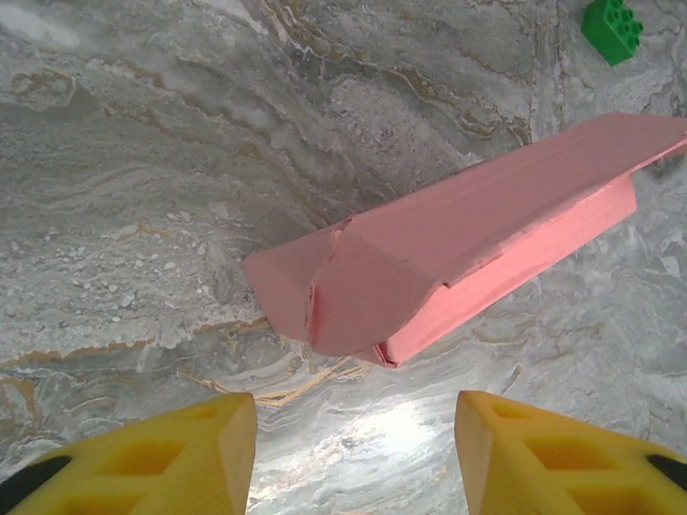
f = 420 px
the spot at 74,189 distance from lens (inches) = 6.9
camera proximity the spot at 486,303 vs the spot at 96,144 = spot at 486,303
the spot at 227,349 → the spot at 69,223 length (inches) = 3.4
distance the spot at 393,150 to the spot at 238,364 (inches) = 5.9
the spot at 69,223 or the spot at 227,349 farther away = spot at 227,349
